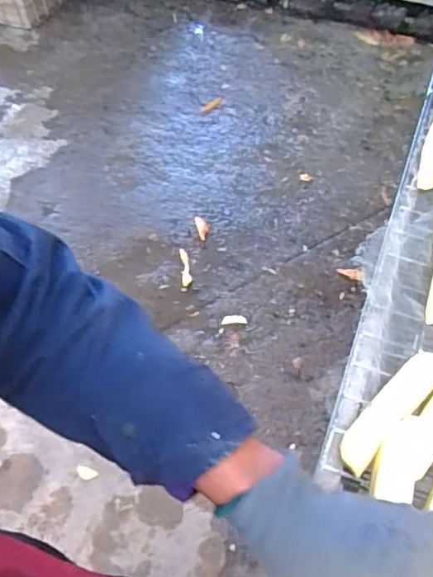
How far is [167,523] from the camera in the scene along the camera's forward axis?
4.204 ft

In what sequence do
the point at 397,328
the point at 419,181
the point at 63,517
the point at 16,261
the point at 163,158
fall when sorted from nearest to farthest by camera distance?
the point at 16,261 < the point at 397,328 < the point at 419,181 < the point at 63,517 < the point at 163,158

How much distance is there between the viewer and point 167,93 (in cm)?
219.3

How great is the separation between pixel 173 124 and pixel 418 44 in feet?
3.254

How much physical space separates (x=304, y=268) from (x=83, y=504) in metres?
0.873

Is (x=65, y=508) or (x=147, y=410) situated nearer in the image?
(x=147, y=410)

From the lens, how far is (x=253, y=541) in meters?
0.339

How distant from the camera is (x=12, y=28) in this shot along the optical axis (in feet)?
8.314

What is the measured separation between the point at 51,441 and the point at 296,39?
179.2 cm

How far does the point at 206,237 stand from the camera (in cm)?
177.4

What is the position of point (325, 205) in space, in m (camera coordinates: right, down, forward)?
(0.342, -0.257, 1.775)

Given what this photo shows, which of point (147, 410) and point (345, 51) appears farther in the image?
point (345, 51)

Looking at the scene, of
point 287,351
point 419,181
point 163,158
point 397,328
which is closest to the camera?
point 397,328

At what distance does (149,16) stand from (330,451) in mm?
2474

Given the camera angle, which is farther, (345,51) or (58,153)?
(345,51)

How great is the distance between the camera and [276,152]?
6.480ft

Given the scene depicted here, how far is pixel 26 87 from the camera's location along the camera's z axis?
229.8cm

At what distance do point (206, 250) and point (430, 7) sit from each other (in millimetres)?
1339

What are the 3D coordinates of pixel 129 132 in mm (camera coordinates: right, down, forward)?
(-308, -554, 2118)

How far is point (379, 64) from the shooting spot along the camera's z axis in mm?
2180

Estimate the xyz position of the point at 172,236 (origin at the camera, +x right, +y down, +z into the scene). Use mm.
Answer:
(-134, -157, 1786)

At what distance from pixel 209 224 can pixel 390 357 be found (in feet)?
4.317

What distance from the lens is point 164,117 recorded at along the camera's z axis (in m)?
2.135
